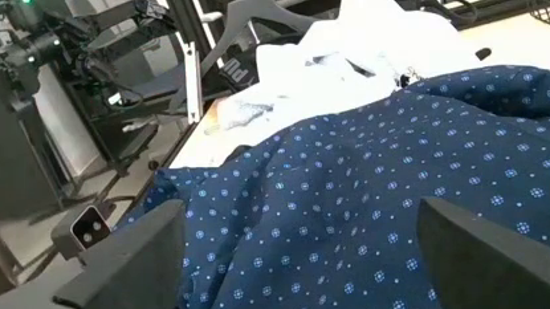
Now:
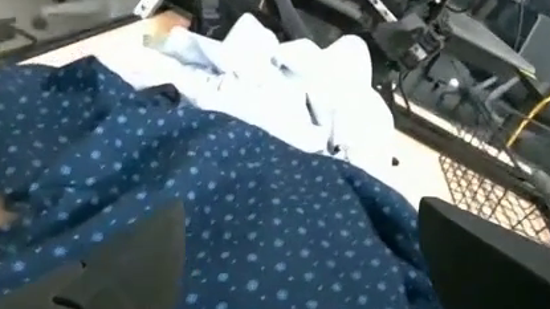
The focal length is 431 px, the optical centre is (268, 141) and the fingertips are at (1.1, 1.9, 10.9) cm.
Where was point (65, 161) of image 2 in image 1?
[182, 255]
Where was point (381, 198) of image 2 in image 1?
[476, 83]
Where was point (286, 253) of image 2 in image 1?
[405, 188]
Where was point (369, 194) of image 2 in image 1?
[461, 88]
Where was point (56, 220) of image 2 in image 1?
[201, 304]
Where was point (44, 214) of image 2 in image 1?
[188, 306]
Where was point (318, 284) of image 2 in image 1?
[454, 190]
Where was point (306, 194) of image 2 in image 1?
[396, 131]
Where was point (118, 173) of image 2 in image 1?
[229, 235]
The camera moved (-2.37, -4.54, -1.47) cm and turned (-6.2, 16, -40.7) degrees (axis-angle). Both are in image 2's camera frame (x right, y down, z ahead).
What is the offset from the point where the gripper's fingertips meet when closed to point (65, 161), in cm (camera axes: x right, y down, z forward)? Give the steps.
Match in image 1: (182, 255)
Lens distortion: small
Without the rotation = (182, 255) rotated by (6.2, -16, 40.7) degrees = (13, 85)
Parallax in y = 85 - 161 = -76 px
Pixels from centre = 85 - 141 = -56 px
Depth = (focal length * move down - pixels from centre * move ahead) / parallax = (431 * (-4.54) - (-56) * (-1.47)) / (-76) = (-1956.74 - 82.32) / (-76) = -2039.06 / (-76) = 26.8 cm
Right of the camera = (x - centre x) * depth / focal length = (65 - 268) * 26.8 / 431 = -12.6 cm
Down from the camera = (y - centre y) * depth / focal length = (161 - 141) * 26.8 / 431 = 1.2 cm
From the fingertips = (right, down, depth) - fingertips = (-12.6, 1.2, 26.8) - (1.1, 1.9, 10.9) = (-13.7, -0.7, 15.9) cm
Between the fingers? no
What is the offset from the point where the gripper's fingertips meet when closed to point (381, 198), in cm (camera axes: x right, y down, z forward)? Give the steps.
Match in image 1: (476, 83)
Lens distortion: small
Without the rotation = (476, 83) rotated by (6.2, -16, 40.7) degrees = (355, 145)
Parallax in y = 145 - 198 = -53 px
Pixels from centre = 145 - 141 = 4 px
Depth = (focal length * move down - pixels from centre * move ahead) / parallax = (431 * (-4.54) - 4 * (-1.47)) / (-53) = (-1956.74 - (-5.88)) / (-53) = -1950.86 / (-53) = 36.8 cm
Right of the camera = (x - centre x) * depth / focal length = (381 - 268) * 36.8 / 431 = 9.6 cm
Down from the camera = (y - centre y) * depth / focal length = (198 - 141) * 36.8 / 431 = 4.9 cm
From the fingertips = (right, down, depth) - fingertips = (9.6, 4.9, 36.8) - (1.1, 1.9, 10.9) = (8.5, 3.0, 25.9) cm
Between the fingers? no
